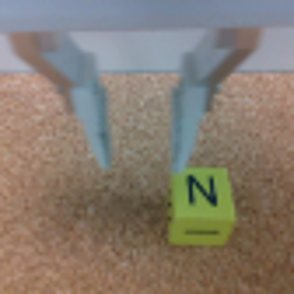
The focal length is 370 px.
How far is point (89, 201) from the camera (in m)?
0.246
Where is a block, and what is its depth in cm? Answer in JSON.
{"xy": [201, 208], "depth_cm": 20.7}
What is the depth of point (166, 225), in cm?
23.9
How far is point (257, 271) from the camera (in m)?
0.224
